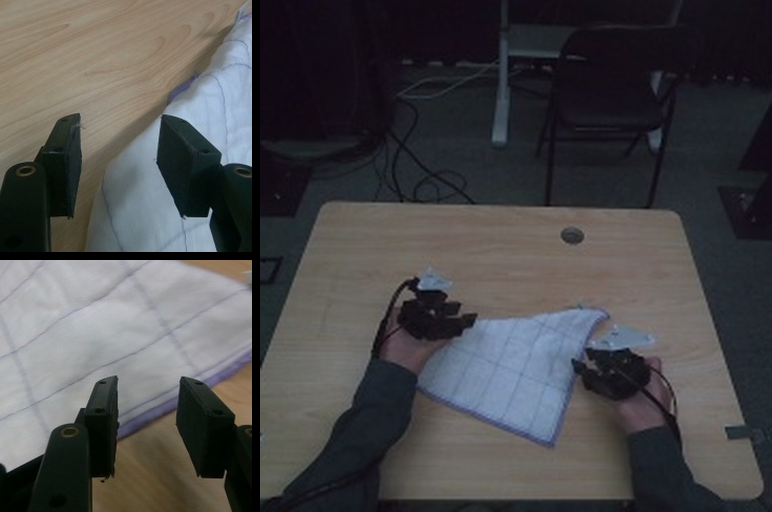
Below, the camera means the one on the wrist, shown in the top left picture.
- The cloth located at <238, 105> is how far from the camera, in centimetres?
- approx. 19 cm
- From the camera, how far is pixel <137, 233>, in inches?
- approx. 5 in
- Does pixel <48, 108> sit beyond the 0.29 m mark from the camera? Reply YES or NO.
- NO
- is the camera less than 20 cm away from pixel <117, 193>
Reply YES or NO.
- YES
